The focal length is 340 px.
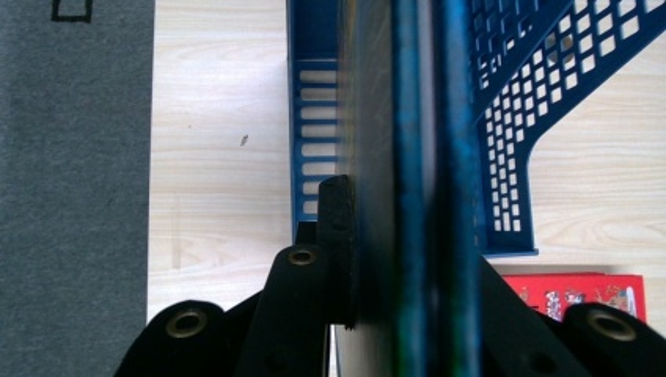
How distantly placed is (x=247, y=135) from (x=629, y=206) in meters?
0.525

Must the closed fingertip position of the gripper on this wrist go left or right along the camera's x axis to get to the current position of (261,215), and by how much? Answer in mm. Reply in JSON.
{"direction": "left", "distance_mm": 95}

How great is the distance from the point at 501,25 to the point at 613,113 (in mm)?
342

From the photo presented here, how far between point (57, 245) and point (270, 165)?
0.886 meters

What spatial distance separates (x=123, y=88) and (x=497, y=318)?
46.47 inches

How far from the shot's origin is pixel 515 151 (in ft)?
1.228

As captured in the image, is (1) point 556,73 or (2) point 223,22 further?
(2) point 223,22

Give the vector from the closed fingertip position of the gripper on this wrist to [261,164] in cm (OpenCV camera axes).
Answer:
(-9.6, -3.8, 30.6)

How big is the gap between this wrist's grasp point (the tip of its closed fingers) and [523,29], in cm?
22.5

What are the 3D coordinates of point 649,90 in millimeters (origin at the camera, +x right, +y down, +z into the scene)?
(458, -142, 489)

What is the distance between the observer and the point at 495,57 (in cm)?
27.9

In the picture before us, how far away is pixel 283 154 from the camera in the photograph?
0.424 meters

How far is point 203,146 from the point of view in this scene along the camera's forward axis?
0.414 meters

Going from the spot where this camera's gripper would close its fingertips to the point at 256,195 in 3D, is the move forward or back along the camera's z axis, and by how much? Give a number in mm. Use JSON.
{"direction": "forward", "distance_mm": 302}

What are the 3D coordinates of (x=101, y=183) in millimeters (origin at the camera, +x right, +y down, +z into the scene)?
(-660, -17, 969)

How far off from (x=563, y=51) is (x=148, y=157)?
100.8cm

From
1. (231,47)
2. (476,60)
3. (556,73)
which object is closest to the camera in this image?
(476,60)

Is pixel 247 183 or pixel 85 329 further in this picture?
pixel 85 329

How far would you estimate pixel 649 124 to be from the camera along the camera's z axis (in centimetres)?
48.3

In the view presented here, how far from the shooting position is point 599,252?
0.457m

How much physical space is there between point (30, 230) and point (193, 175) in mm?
865

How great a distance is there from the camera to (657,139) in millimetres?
483

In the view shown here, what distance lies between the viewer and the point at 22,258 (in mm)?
932

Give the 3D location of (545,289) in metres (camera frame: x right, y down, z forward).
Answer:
(0.256, 0.121, 0.406)

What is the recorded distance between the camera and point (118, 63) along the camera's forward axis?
100.2 centimetres

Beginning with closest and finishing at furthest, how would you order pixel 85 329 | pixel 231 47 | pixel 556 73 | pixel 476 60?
pixel 476 60 → pixel 556 73 → pixel 231 47 → pixel 85 329

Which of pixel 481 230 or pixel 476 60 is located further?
pixel 481 230
